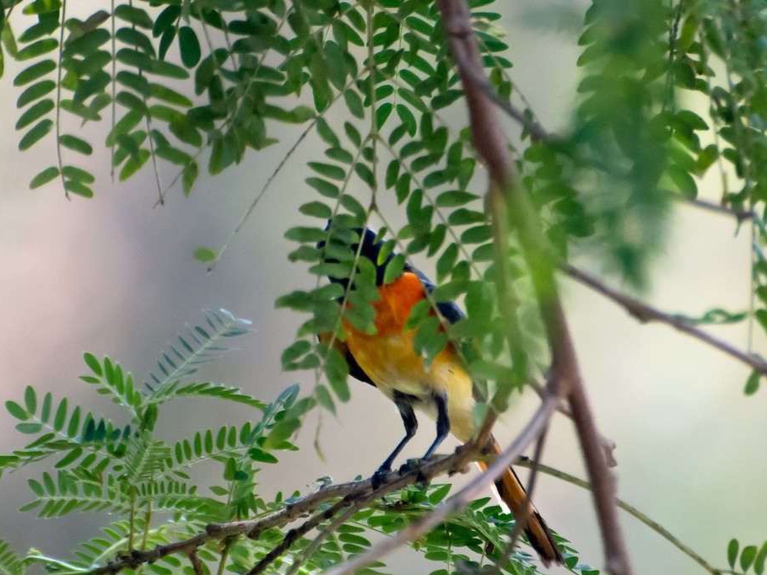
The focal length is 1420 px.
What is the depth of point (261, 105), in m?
0.29
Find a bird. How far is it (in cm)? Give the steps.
Location: (416, 373)
Opposite edges: (327, 228), (546, 565)
Size in the image = sqrt((546 - 327)^2 + (565 - 228)^2) = 402 px
Actual size: about 14.5 cm
Distance from the camera = focal length * actual size / size in the image = 1420 * 14.5 / 402 = 51.2 cm
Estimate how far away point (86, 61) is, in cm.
29.0
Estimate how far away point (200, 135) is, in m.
0.29
